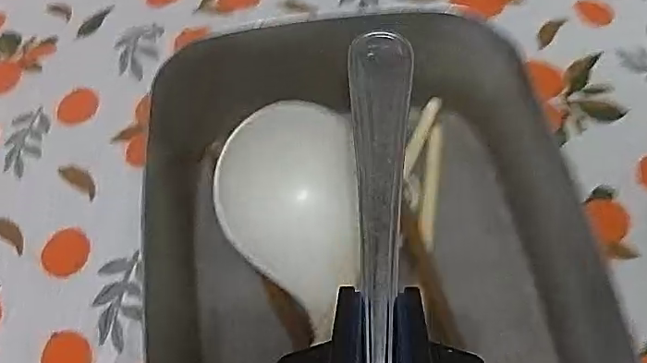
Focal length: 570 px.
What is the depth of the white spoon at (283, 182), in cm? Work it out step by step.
Physical size ≈ 6.7 cm
Edge pixels: (278, 102), (291, 300)
Size in the image = √((291 − 278)² + (300 − 102)²) = 198 px
Distance = focal length × physical size ÷ size in the image = 570 × 6.7 ÷ 198 = 19.3 cm
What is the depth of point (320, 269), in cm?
18.2
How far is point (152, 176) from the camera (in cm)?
15.6
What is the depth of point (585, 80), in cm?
25.4
